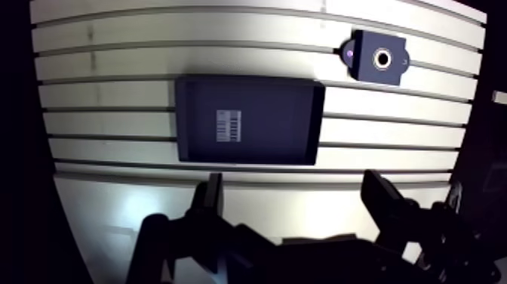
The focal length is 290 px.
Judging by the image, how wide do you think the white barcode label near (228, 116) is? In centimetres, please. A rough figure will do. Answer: I'd estimate 4 cm.
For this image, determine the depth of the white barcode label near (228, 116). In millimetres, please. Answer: Maybe 429 mm.
